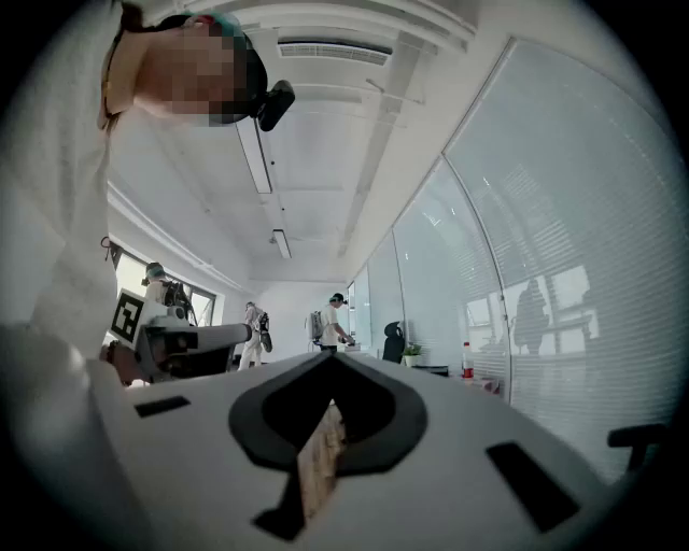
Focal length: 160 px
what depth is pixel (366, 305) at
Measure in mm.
It's about 3133 mm away.
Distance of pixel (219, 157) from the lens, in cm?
Close to 182.4 cm.
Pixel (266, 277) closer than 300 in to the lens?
Yes
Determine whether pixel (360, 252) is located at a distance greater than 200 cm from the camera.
Yes
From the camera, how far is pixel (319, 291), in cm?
The depth is 495.9 cm.
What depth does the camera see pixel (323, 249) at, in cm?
The camera is 494.6 cm from pixel (323, 249).
